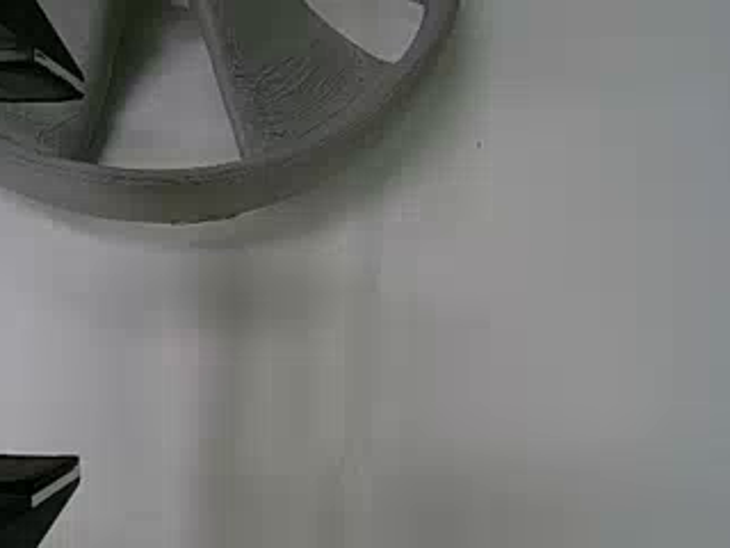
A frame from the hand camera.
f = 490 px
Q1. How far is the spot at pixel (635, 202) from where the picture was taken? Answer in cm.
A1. 29.3cm

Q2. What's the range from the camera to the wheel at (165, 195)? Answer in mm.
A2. 188mm

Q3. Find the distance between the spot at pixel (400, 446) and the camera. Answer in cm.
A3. 23.7cm

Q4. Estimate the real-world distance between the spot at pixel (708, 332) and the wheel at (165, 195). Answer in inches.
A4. 11.5in

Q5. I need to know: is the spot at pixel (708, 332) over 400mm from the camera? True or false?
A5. false

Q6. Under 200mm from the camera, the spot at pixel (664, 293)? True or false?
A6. false

